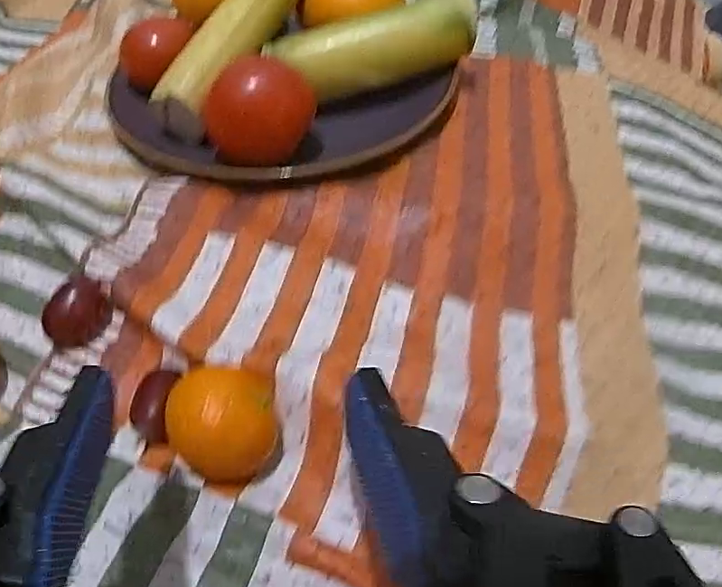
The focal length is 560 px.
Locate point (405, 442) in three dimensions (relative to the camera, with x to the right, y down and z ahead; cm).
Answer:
(0.9, 2.6, 9.8)

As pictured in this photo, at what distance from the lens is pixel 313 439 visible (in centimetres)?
16.3

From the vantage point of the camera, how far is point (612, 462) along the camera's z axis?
164 mm

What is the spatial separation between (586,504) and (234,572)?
0.359 feet

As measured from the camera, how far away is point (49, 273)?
204mm

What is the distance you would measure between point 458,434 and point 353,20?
0.198 m

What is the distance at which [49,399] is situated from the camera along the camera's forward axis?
170 mm

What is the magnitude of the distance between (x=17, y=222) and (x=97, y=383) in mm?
168

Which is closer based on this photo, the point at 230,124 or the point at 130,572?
the point at 130,572

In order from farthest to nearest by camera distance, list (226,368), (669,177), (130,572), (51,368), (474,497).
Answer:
1. (669,177)
2. (51,368)
3. (226,368)
4. (130,572)
5. (474,497)

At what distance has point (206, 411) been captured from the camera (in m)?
0.144

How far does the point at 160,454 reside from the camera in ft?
0.529

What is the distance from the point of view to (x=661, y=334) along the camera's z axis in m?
0.208

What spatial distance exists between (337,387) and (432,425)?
3.2 centimetres

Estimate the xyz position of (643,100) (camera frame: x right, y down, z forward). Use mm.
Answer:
(179, -109, 296)

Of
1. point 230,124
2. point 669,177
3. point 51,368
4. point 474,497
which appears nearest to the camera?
point 474,497

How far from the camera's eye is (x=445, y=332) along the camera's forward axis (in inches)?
7.89

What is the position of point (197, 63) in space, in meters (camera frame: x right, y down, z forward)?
(-0.073, -0.107, 0.235)

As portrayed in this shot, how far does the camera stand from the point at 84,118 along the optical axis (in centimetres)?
27.0

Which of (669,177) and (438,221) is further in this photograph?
(669,177)

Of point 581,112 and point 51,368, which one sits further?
point 581,112

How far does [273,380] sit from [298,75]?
0.130 m

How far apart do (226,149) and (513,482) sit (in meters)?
0.170
